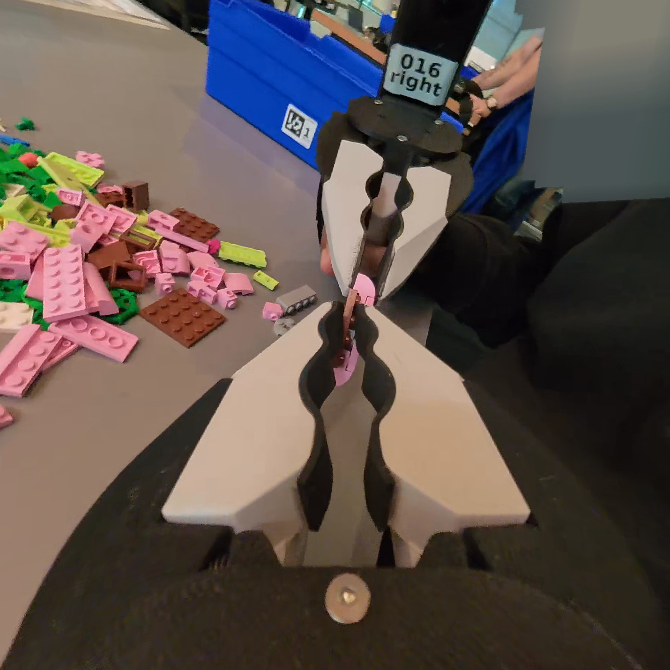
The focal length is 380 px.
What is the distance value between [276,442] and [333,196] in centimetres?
13.6

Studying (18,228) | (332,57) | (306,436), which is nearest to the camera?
(306,436)

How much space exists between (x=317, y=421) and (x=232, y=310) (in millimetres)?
169

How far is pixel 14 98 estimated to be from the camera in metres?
0.296

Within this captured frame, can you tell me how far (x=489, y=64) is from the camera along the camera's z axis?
2164 mm

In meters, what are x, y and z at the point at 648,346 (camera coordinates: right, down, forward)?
(0.146, 0.006, 0.167)

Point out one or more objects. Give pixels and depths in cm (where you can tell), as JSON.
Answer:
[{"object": "blue bin", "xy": [274, 86], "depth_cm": 42.8}, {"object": "grey table", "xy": [99, 86], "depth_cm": 36.9}, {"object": "thin brown plate", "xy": [346, 329]}]

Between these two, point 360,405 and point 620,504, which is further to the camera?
point 360,405

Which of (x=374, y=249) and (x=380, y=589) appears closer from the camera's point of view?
(x=380, y=589)

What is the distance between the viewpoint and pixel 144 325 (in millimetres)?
203

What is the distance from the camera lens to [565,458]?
18.7 centimetres

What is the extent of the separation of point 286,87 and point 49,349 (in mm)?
383

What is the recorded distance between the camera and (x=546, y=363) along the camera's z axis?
0.234 meters

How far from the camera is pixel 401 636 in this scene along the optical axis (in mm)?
46

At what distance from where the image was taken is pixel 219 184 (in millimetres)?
339

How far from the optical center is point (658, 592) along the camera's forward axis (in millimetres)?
126

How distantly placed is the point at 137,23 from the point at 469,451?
722 millimetres

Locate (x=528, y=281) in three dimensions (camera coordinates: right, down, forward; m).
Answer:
(0.183, -0.049, 0.346)
